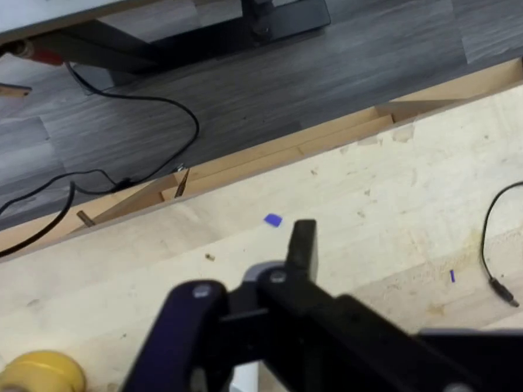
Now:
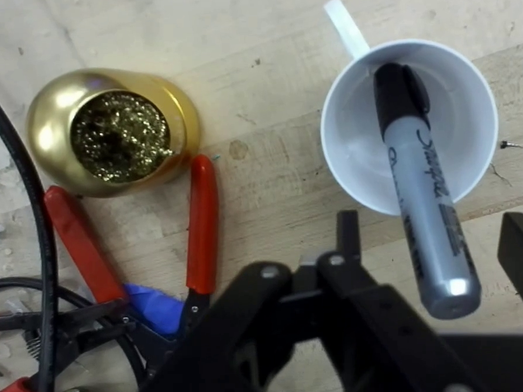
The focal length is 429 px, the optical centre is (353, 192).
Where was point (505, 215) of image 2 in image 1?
moved
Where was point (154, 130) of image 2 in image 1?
out of view
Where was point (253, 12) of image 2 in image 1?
[120, 306]
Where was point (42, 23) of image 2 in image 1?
out of view
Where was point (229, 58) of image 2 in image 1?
[104, 335]
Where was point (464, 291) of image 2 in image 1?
out of view
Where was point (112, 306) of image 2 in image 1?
out of view
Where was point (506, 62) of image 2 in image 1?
hidden
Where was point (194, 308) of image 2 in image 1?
out of view
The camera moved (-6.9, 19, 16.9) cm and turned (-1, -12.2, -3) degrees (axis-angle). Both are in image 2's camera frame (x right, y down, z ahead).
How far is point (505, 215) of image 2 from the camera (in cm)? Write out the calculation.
Same point in image 1: it moved, so can't triangulate
Estimated depth ≈ 16.6 cm
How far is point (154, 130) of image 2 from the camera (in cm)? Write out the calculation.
Same point in image 1: out of view, so can't triangulate
Estimated depth ≈ 22.1 cm
